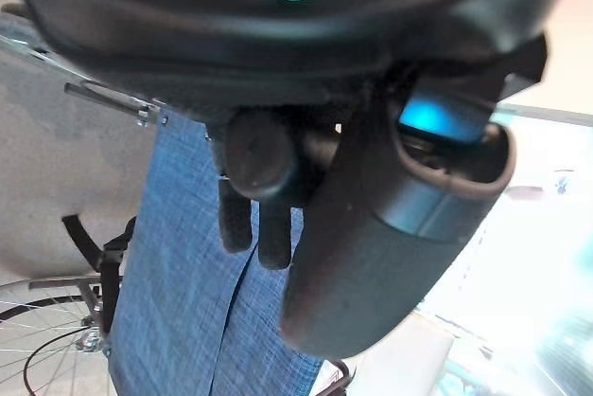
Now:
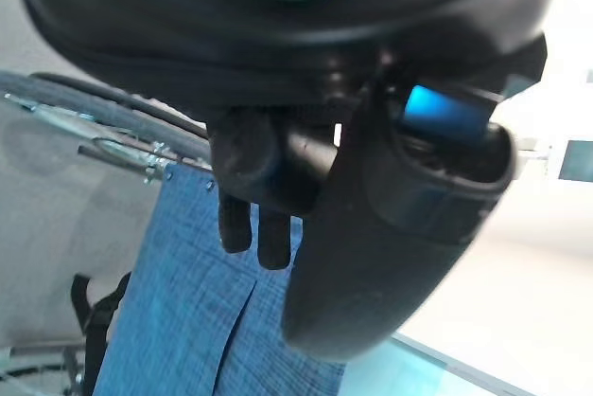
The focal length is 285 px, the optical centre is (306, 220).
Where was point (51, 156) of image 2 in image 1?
[37, 91]
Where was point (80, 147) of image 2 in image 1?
[65, 80]
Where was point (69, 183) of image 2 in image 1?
[59, 120]
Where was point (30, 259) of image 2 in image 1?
[32, 198]
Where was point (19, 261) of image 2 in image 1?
[22, 201]
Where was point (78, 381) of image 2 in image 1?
[96, 311]
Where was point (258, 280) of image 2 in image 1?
hidden
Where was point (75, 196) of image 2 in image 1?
[67, 134]
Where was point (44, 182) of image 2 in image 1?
[34, 119]
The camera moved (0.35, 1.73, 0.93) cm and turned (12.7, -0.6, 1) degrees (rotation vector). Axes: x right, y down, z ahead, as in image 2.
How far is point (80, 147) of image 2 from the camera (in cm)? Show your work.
Match in image 1: (65, 80)
Lens distortion: small
Without the rotation = (65, 80) rotated by (-12.7, 0.6, -1) degrees = (86, 156)
Parallax in y = 156 − 147 = 9 px, too small to triangulate
Depth by eye ≈ 63.1 cm
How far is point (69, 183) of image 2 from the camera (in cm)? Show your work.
Match in image 1: (59, 120)
Lens distortion: small
Without the rotation = (59, 120) rotated by (-12.7, 0.6, -1) degrees = (75, 191)
Parallax in y = 191 − 183 = 8 px, too small to triangulate
Depth by eye ≈ 63.8 cm
